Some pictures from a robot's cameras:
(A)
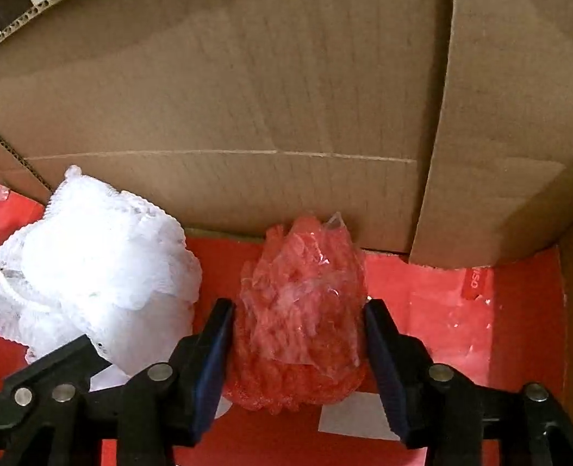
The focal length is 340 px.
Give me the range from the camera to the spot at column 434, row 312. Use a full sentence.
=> The camera sees the spot at column 434, row 312 at a depth of 138 millimeters.
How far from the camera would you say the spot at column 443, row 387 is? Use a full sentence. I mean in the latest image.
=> From where the picture was taken, the spot at column 443, row 387 is about 68 millimeters away.
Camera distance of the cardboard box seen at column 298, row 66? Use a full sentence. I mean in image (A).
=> The estimated depth of the cardboard box seen at column 298, row 66 from the camera is 71 millimeters.
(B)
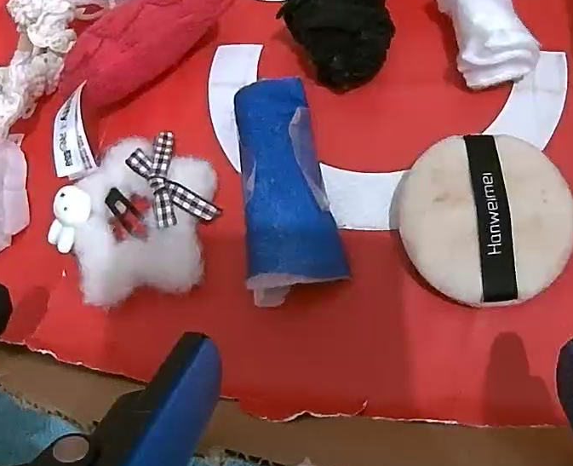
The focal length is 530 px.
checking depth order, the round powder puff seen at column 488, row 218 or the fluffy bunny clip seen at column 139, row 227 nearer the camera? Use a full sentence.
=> Measured from the camera, the closer of the round powder puff seen at column 488, row 218 and the fluffy bunny clip seen at column 139, row 227 is the round powder puff.
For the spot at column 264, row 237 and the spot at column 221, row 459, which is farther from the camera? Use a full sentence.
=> For the spot at column 264, row 237 versus the spot at column 221, row 459, the deeper object is the spot at column 264, row 237.
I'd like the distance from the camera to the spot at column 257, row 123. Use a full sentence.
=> The distance between the lens and the spot at column 257, row 123 is 171 millimeters.
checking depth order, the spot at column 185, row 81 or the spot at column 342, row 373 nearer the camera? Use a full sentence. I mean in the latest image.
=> Between the spot at column 185, row 81 and the spot at column 342, row 373, the one more in the foreground is the spot at column 342, row 373.
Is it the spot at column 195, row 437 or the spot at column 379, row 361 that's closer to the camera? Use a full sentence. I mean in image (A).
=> In the comparison between the spot at column 195, row 437 and the spot at column 379, row 361, the closer to the camera is the spot at column 195, row 437.
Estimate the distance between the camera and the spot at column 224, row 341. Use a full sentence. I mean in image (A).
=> The estimated depth of the spot at column 224, row 341 from the camera is 99 millimeters.
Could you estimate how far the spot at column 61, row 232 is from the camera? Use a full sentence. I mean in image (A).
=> The spot at column 61, row 232 appears at a camera distance of 103 millimeters.
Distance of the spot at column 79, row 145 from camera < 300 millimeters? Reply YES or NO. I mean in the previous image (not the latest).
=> YES
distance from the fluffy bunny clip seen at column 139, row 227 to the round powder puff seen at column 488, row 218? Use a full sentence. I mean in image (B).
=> The straight-line distance between the fluffy bunny clip seen at column 139, row 227 and the round powder puff seen at column 488, row 218 is 111 millimeters.
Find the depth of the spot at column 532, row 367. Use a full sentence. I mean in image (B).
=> The spot at column 532, row 367 is at a depth of 135 millimeters.
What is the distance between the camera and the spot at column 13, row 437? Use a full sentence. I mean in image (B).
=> The spot at column 13, row 437 has a depth from the camera of 177 millimeters.
